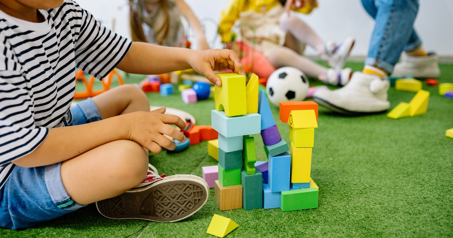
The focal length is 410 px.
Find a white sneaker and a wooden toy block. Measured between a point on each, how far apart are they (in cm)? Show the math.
White sneaker: at (357, 95), depth ≈ 106.1 cm
Wooden toy block: at (235, 124), depth ≈ 58.3 cm
Gap in the image plane ≈ 33.1 cm
Depth gap = 106.1 - 58.3 = 47.8 cm
Straight-line distance = √(gap in the image plane² + depth gap²) = √(33.1² + 47.8²) = 58.1 cm
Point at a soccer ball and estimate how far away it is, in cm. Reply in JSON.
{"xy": [287, 85], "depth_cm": 112.7}
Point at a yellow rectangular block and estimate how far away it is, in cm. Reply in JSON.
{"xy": [231, 95], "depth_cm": 56.9}
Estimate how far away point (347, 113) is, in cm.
107.3
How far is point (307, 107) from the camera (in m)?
0.62
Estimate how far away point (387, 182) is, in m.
0.70
